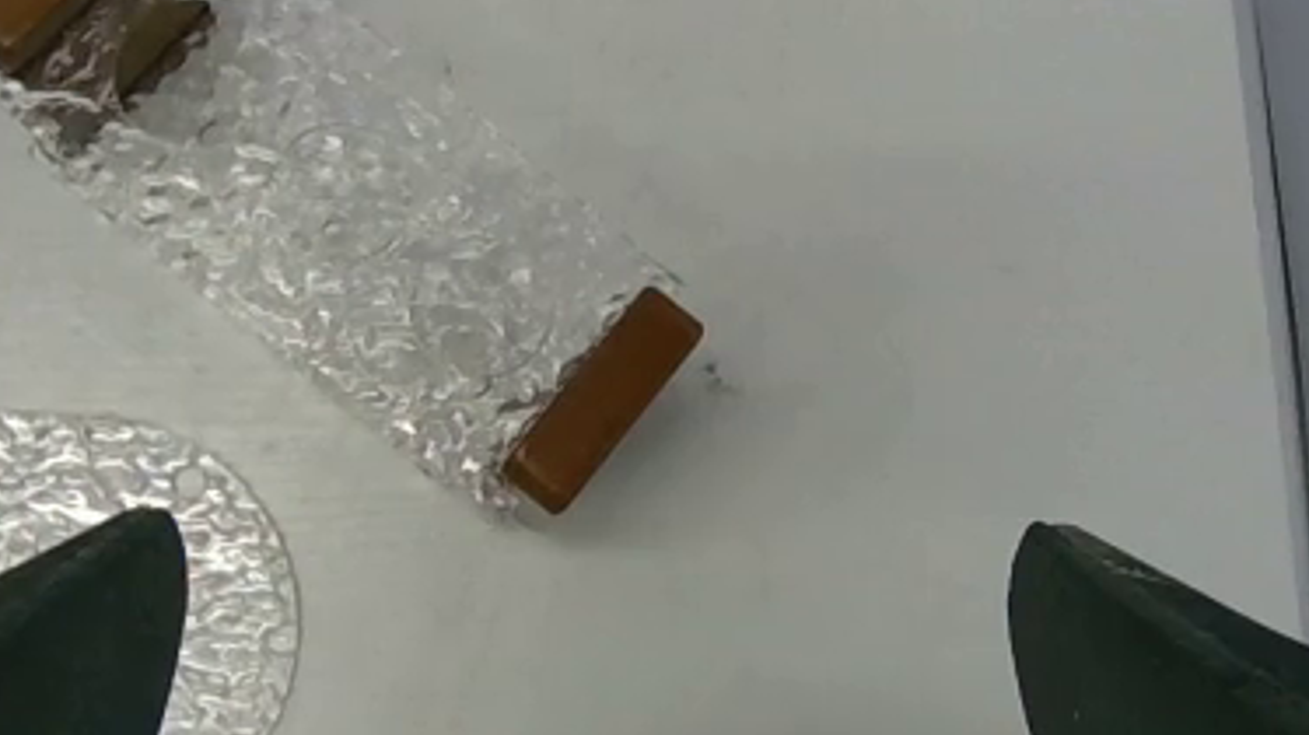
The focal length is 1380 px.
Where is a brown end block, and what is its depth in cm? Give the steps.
Location: (621, 376)
Endpoints: (526, 495), (676, 306)
Size in the image = √((676 − 526)² + (495 − 306)²) = 241 px
Actual size ≈ 5.8 cm
Distance = focal length × actual size / size in the image = 1380 × 5.8 / 241 = 33.2 cm
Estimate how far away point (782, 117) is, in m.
0.432
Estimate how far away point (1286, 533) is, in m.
0.431
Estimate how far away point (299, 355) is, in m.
0.400
